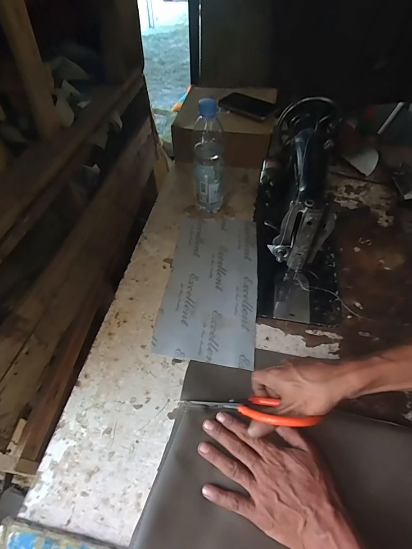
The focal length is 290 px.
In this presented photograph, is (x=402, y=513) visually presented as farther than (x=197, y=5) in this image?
No

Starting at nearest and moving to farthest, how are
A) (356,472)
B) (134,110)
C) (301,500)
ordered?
(301,500)
(356,472)
(134,110)

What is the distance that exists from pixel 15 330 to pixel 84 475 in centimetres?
27.6

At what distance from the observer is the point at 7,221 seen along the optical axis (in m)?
0.478

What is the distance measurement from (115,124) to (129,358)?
0.580 metres

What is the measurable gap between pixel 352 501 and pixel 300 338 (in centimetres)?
22.6

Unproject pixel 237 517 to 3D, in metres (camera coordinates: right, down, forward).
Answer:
(0.038, 0.295, 0.349)

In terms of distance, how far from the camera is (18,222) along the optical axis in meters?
0.498

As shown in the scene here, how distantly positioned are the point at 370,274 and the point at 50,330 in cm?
67.0

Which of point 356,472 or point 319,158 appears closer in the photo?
point 356,472

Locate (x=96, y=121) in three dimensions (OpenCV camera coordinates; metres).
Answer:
(-0.255, -0.355, 0.679)

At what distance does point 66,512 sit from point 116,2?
3.509 feet

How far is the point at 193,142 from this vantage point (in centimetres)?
74.5

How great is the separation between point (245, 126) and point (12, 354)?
71.8 cm

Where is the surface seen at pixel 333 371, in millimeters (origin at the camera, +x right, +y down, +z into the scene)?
(148, 113, 337)

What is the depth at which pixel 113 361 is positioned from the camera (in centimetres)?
49.1

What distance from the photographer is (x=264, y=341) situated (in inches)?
19.86

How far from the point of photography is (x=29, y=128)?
0.638 m

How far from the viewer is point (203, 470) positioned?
1.248ft

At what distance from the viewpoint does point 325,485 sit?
33.6 cm

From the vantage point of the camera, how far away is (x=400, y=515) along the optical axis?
0.342 m

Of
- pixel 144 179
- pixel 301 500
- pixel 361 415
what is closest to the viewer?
pixel 301 500

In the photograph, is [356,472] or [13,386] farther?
[13,386]
